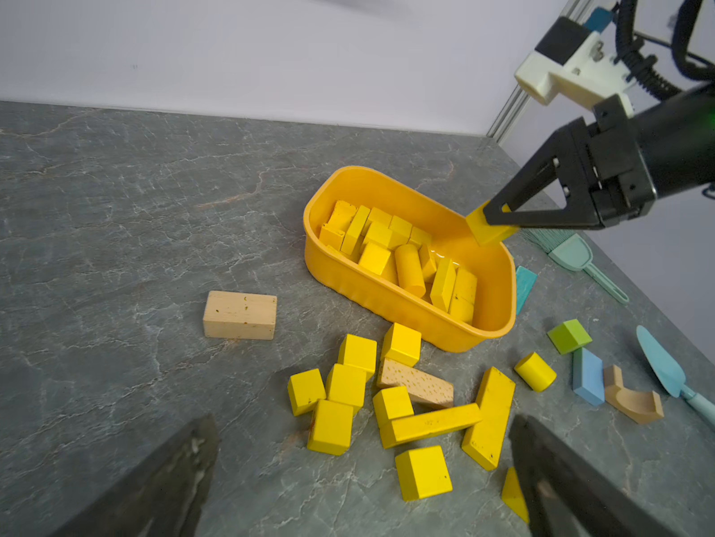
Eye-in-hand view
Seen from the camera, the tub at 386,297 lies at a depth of 30.3 cm.
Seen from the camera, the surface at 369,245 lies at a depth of 34.8 cm.
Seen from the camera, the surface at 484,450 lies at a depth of 27.2 cm.
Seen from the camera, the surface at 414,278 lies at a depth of 35.6 cm.
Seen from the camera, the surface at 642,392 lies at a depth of 36.8 cm.
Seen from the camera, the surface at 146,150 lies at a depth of 38.8 cm.
